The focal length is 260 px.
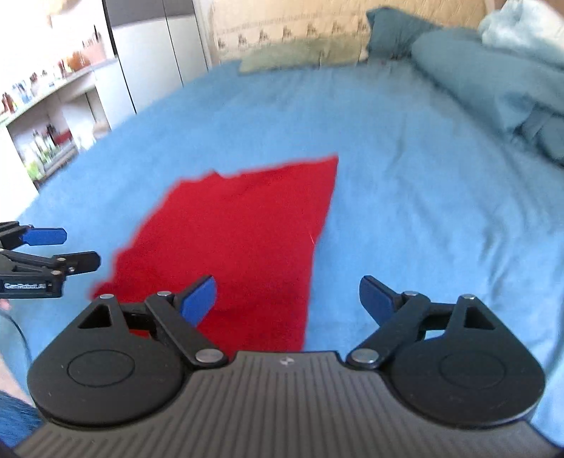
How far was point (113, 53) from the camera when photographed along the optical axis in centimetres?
81.5

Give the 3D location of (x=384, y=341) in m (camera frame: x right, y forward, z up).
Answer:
(0.027, 0.063, -0.030)

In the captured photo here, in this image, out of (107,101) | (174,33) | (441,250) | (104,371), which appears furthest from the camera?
(174,33)

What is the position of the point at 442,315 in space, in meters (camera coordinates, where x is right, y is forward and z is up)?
(0.056, 0.078, -0.031)

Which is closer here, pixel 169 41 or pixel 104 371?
pixel 104 371

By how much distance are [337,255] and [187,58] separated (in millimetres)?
1725

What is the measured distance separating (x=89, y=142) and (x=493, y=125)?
1644 millimetres

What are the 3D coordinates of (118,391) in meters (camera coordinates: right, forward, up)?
(-0.036, 0.041, -0.035)

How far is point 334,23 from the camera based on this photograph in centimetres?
119.9

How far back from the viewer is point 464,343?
0.054 m

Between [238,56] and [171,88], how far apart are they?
0.493m

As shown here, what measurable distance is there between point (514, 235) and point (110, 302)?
39.9 centimetres

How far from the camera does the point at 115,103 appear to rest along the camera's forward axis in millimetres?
920

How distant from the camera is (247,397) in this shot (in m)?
0.047

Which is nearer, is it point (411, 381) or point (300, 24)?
point (411, 381)

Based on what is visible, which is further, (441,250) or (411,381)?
(441,250)

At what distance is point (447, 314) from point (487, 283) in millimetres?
209

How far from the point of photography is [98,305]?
0.242 ft

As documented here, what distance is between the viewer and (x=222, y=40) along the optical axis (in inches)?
55.06

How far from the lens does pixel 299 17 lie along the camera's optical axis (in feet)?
4.011

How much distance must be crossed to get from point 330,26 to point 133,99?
1.183 m

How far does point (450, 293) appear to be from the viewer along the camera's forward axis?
0.218 metres

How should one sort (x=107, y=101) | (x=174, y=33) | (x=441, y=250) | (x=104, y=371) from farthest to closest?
(x=174, y=33) > (x=107, y=101) > (x=441, y=250) > (x=104, y=371)
